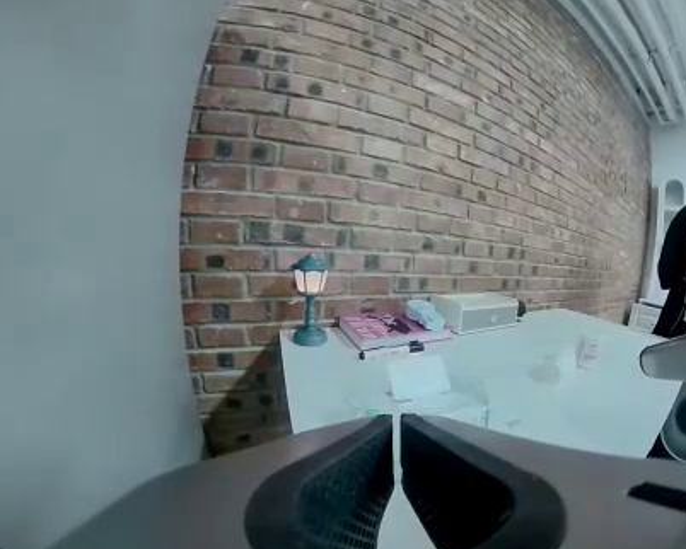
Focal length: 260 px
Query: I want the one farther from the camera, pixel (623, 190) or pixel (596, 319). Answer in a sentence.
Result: Of pixel (623, 190) and pixel (596, 319), the one with the larger depth is pixel (623, 190).
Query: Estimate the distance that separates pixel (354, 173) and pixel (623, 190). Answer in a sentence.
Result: The segment joining pixel (354, 173) and pixel (623, 190) has a length of 1.975 metres.
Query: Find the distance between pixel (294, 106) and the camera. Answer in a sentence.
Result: The camera sees pixel (294, 106) at a depth of 0.545 metres.
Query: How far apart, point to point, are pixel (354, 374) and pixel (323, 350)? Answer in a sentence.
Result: As the crow flies, pixel (354, 374) to pixel (323, 350) is 0.111 metres.
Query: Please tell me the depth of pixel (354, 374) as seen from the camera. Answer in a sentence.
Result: From the viewpoint of this photo, pixel (354, 374) is 0.410 metres away.
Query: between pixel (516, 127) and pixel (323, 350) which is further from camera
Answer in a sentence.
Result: Depth comparison of pixel (516, 127) and pixel (323, 350): the farther is pixel (516, 127).
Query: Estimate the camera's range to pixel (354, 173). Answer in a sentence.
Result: The picture puts pixel (354, 173) at a depth of 0.608 metres.
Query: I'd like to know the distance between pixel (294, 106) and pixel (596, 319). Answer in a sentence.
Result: A string stretched from pixel (294, 106) to pixel (596, 319) would measure 1.274 metres.
